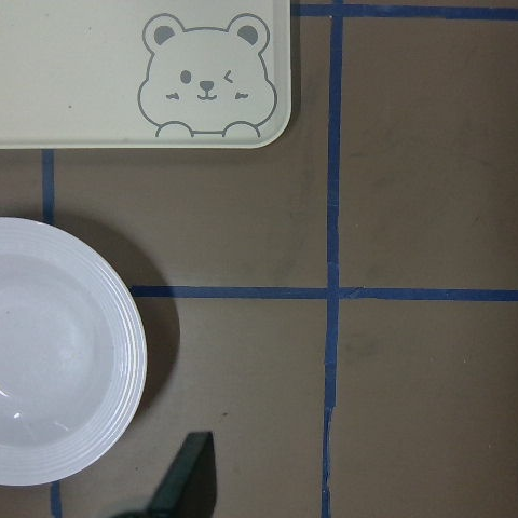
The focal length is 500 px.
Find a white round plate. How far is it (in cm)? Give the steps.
Pixel: (64, 356)
Endpoints: (63, 232), (63, 477)
Size in the image = 477 − 232 = 245 px
Physical size ≈ 20.5 cm
Distance = focal length × physical size / size in the image = 500 × 20.5 / 245 = 41.8 cm
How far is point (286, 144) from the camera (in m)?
0.421
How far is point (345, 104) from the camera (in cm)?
41.9
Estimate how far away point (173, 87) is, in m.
0.415
